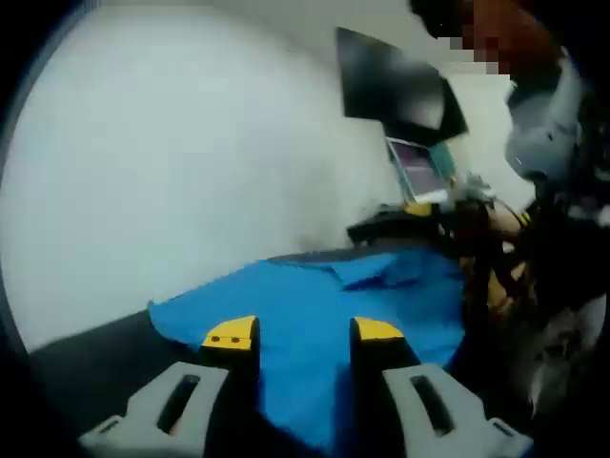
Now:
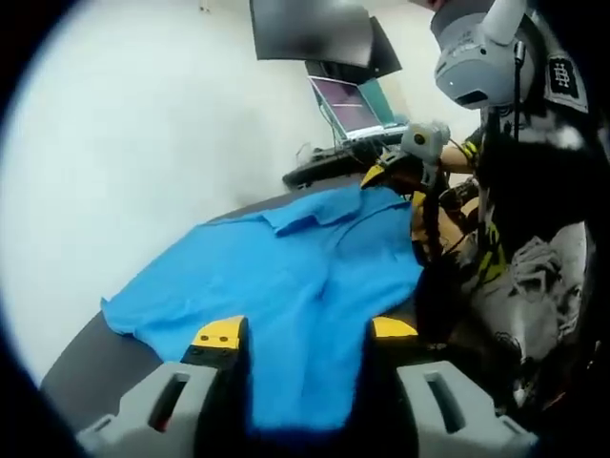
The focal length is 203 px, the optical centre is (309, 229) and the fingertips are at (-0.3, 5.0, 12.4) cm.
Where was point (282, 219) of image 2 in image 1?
[350, 275]
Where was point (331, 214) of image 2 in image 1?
[396, 277]
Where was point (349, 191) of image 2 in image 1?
[413, 255]
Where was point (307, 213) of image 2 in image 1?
[375, 273]
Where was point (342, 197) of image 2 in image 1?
[407, 261]
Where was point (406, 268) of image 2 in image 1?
[453, 334]
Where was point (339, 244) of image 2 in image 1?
[399, 306]
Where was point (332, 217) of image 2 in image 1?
[397, 279]
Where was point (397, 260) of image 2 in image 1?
[447, 327]
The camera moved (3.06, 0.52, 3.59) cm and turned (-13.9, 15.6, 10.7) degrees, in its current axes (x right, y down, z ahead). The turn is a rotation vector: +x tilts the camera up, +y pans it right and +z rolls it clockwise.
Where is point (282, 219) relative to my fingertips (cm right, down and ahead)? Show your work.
In image 1: (350, 275)
Lens distortion: too large to triangulate
Depth by eye ≈ 34.3 cm
Right of the camera = (x − centre x) × depth ÷ focal length = (282 − 309) × 34.3 ÷ 203 = -4.6 cm
Down from the camera = (y − centre y) × depth ÷ focal length = (219 − 229) × 34.3 ÷ 203 = -1.7 cm
Offset = (right, down, depth) − fingertips = (-4.6, -1.7, 34.3) − (-0.3, 5.0, 12.4) = (-4.3, -6.7, 21.9) cm
Between the fingers? no
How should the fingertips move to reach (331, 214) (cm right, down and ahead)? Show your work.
In image 1: (396, 277)
Lens distortion: small
Corrected for the turn = (396, 277) rotated by (13.9, -15.6, -10.7) degrees = (337, 215)
Disparity in x = 337 − 331 = 6 px, too small to triangulate
Depth by eye ≈ 30.2 cm
Right of the camera = (x − centre x) × depth ÷ focal length = (331 − 309) × 30.2 ÷ 203 = 3.3 cm
Down from the camera = (y − centre y) × depth ÷ focal length = (214 − 229) × 30.2 ÷ 203 = -2.2 cm
Offset = (right, down, depth) − fingertips = (3.3, -2.2, 30.2) − (-0.3, 5.0, 12.4) = (3.6, -7.2, 17.8) cm
Between the fingers? no
